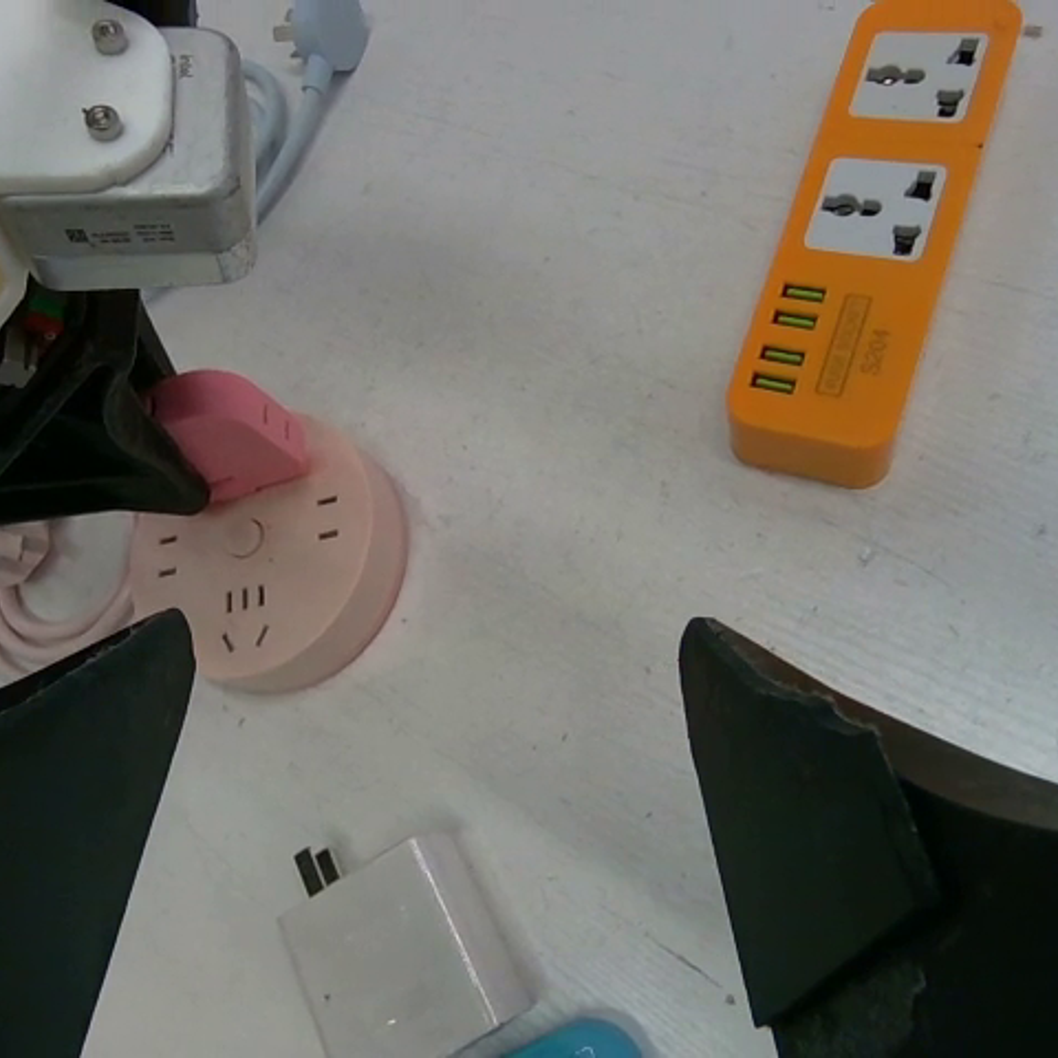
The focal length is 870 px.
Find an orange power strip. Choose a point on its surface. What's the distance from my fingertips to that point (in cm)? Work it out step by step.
Where the fingertips would meet: pixel (433, 638), depth ≈ 14.9 cm
Orange power strip: pixel (834, 342), depth ≈ 25.2 cm
Ahead = object depth - fingertip depth = 25.2 - 14.9 = 10.3 cm
Right of the fingertips ≈ 11.3 cm
Down from the fingertips ≈ -7.5 cm
Straight-line distance = √(ahead² + right² + down²) = √(10.3² + 11.3² + (-7.5)²) = 17.0 cm
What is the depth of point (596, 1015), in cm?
24.5
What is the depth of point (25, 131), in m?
0.139
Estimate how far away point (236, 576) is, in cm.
30.1
